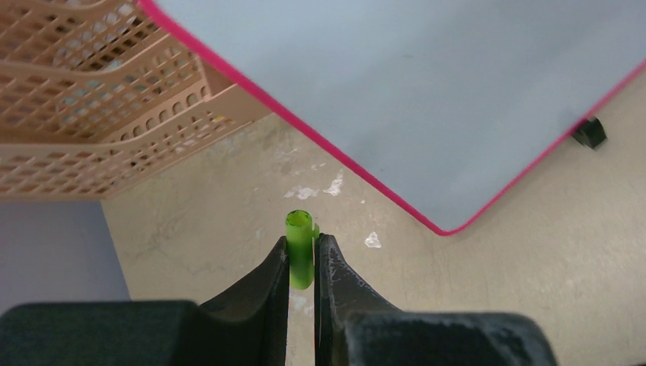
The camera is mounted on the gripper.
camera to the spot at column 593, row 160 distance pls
28.4 cm
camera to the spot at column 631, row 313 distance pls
27.3 cm
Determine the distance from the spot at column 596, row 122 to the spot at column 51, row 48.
56.4 cm
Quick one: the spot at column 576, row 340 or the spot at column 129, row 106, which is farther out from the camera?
the spot at column 129, row 106
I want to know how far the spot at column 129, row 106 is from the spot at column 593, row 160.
50.3 cm
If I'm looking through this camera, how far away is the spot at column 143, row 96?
39.7 cm
